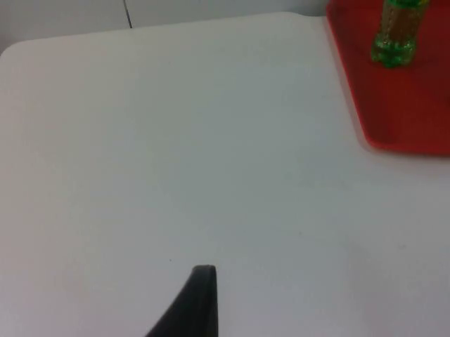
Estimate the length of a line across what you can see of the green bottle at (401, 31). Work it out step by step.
Physical size ~ 4.9 cm
Edges: (379, 25), (415, 35)
Size in pixels = sqrt((415 - 379)**2 + (35 - 25)**2) = 37 px
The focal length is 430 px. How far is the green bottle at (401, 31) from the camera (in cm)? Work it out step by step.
Distance from the camera = focal length * physical size / size in pixels = 430 * 4.9 / 37 = 56.9 cm
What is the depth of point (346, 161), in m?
0.517
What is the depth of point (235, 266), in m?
0.435
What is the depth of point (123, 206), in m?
0.491
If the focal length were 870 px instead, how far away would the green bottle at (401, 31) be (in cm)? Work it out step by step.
Distance from the camera = focal length * physical size / size in pixels = 870 * 4.9 / 37 = 115.2 cm
